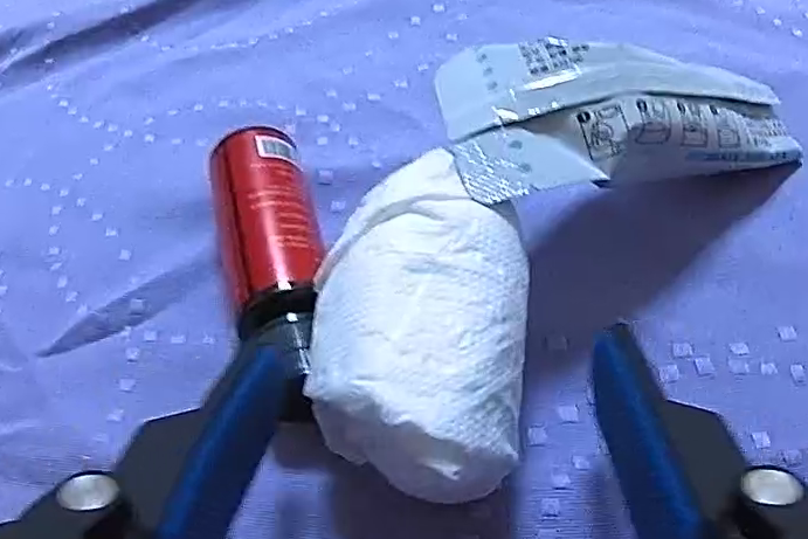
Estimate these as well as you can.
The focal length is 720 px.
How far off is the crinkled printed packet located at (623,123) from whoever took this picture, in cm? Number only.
13.6
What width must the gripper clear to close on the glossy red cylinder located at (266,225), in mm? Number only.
23
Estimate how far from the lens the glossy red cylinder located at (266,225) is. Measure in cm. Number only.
15.1
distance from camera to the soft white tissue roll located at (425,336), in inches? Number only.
4.2
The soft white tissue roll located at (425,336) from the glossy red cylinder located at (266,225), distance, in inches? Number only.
2.2
